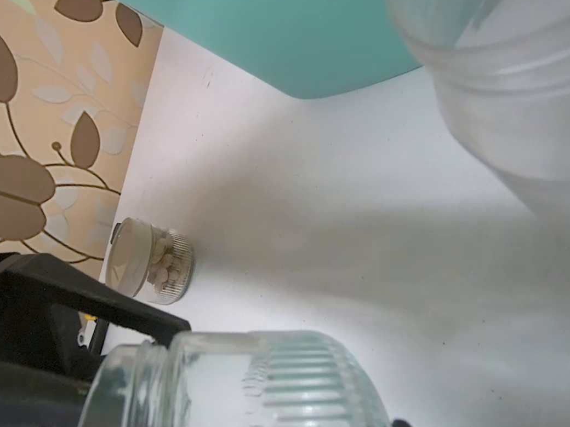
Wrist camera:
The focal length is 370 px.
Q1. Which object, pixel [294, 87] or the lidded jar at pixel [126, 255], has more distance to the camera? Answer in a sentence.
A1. Of pixel [294, 87] and the lidded jar at pixel [126, 255], the camera is farther from the lidded jar at pixel [126, 255].

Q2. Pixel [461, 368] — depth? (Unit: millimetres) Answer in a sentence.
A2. From where the picture was taken, pixel [461, 368] is about 175 mm away.

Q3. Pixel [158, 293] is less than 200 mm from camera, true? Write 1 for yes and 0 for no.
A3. 0

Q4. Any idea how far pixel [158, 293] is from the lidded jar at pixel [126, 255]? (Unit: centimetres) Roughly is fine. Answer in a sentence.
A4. The Euclidean distance from pixel [158, 293] to the lidded jar at pixel [126, 255] measures 5 cm.

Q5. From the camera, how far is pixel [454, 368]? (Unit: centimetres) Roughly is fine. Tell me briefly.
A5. Measured from the camera, pixel [454, 368] is 18 cm away.

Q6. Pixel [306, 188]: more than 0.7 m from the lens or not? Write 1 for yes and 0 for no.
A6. 0

